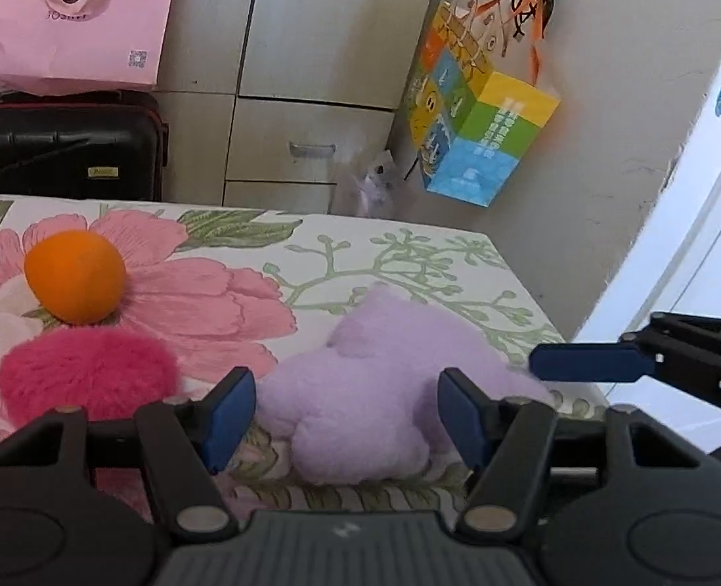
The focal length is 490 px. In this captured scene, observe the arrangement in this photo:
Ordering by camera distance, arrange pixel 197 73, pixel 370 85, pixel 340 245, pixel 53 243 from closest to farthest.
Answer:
pixel 53 243, pixel 340 245, pixel 197 73, pixel 370 85

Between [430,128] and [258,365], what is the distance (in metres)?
0.55

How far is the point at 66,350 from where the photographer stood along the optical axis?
137 millimetres

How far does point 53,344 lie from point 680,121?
0.53 m

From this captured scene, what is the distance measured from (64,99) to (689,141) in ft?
2.76

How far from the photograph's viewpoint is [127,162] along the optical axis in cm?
63.6

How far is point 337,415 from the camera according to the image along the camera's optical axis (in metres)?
0.15

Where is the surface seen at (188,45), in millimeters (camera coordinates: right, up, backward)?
(-304, 436, -750)

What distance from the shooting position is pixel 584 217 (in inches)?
20.99

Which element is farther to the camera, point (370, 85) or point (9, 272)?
point (370, 85)

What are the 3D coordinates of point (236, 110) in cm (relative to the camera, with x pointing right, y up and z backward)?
(-23.7, 34.8, -87.0)

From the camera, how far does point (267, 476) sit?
0.17 metres

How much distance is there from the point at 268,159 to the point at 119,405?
2.949 feet

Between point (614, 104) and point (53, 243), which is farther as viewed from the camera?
point (614, 104)

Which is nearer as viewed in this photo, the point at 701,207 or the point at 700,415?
the point at 701,207

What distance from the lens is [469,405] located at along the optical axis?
12.0cm

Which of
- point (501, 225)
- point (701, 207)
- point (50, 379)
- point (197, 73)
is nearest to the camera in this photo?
point (50, 379)

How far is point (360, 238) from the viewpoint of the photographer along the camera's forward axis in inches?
12.05

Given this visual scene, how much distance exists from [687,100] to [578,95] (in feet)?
0.54

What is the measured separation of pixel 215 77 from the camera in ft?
2.66

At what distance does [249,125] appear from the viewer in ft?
2.96

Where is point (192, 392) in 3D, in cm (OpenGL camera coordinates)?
(-6.6, -4.0, -18.3)
